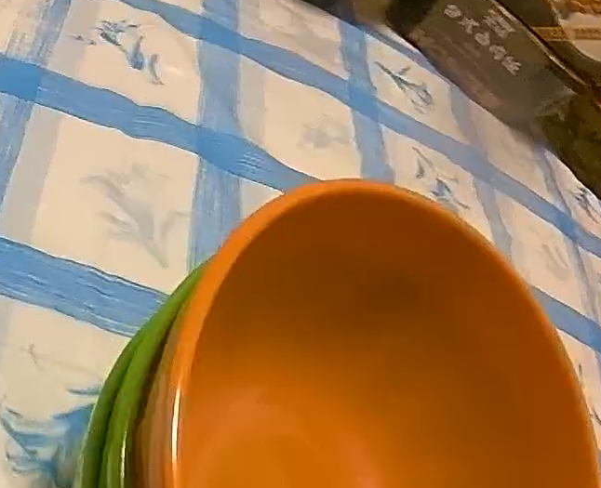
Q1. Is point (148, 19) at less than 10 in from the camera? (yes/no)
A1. no

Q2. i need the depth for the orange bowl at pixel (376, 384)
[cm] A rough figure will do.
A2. approx. 22 cm

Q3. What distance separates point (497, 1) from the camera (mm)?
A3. approx. 559 mm

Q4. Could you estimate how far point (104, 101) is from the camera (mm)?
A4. approx. 341 mm

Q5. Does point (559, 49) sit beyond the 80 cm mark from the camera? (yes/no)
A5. no

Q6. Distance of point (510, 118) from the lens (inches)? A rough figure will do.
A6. approx. 24 in

